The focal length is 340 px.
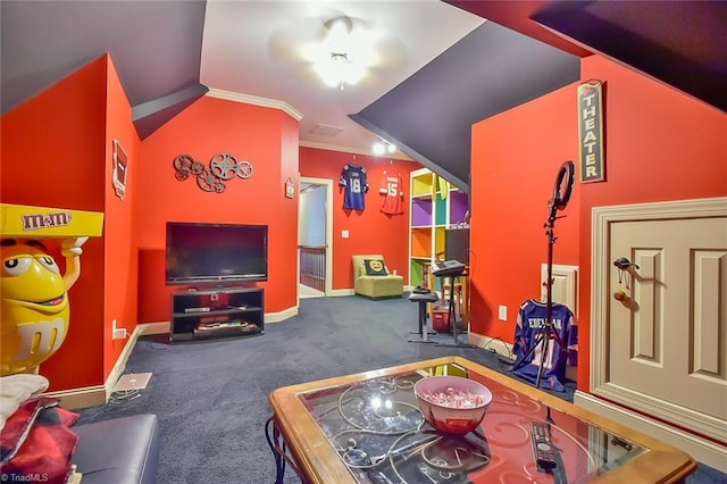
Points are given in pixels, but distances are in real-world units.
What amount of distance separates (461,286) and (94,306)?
10.8 ft

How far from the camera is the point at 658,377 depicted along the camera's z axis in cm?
168

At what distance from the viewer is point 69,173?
76.7 inches

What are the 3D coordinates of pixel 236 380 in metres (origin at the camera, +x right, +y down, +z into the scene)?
(-0.91, 0.99, 2.43)

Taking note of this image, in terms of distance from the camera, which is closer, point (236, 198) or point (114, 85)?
point (114, 85)

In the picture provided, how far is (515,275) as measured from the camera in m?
2.96

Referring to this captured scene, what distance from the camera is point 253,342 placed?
3312 millimetres

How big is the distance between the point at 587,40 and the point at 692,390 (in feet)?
5.30

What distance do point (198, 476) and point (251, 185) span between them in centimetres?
310

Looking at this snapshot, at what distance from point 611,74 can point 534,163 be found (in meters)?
0.99

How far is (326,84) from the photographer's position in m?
3.61

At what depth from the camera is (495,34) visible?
102 inches

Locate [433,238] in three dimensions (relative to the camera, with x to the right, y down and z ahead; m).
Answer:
(1.19, -0.07, 5.81)

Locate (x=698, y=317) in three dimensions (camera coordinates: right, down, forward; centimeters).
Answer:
(153, 35, 156)

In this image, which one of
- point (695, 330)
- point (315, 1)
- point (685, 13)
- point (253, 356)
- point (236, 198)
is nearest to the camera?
point (685, 13)

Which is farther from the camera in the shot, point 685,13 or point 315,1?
point 315,1

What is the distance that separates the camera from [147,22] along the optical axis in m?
2.09

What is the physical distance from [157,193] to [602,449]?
4.02 meters

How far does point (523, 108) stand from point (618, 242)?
1553 millimetres

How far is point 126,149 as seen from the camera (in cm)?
272

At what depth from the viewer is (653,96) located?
169 cm

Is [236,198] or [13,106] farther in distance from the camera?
[236,198]

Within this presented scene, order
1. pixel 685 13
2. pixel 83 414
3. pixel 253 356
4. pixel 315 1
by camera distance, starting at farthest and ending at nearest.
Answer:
pixel 253 356
pixel 315 1
pixel 83 414
pixel 685 13
